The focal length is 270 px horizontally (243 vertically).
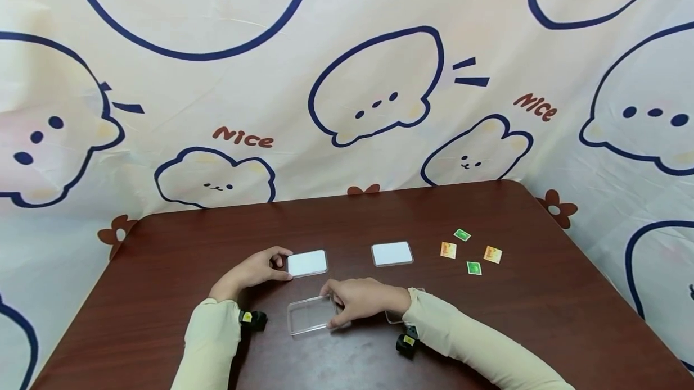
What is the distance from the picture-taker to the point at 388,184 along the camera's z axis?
2.311 feet

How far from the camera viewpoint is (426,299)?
0.376m

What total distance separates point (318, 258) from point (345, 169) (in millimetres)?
238

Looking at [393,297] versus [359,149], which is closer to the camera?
[393,297]

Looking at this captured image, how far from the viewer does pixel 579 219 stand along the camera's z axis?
1.938ft

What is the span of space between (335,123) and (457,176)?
366 mm

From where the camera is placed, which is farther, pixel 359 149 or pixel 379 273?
pixel 359 149

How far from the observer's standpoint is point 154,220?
67.7 cm

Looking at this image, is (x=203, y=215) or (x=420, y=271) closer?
(x=420, y=271)

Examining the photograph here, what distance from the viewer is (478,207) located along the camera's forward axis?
0.671m

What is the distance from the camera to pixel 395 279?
1.741 feet

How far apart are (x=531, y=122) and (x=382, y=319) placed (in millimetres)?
558

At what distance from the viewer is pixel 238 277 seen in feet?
1.459

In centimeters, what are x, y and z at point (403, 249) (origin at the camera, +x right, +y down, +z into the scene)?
(12.0, 12.8, 56.3)

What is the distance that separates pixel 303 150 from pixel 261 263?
0.262m

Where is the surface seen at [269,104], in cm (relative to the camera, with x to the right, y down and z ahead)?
(-13.0, -16.9, 45.9)

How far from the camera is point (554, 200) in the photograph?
65.0 cm

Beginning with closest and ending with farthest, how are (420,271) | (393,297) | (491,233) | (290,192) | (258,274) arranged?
(393,297) → (258,274) → (420,271) → (491,233) → (290,192)

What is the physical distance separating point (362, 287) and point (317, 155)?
322 millimetres

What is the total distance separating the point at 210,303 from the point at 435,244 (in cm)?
43.9

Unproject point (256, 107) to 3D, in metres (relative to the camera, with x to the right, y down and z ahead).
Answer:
(-0.152, -0.164, 0.460)

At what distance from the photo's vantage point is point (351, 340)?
0.446m

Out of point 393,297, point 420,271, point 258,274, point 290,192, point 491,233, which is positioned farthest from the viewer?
point 290,192
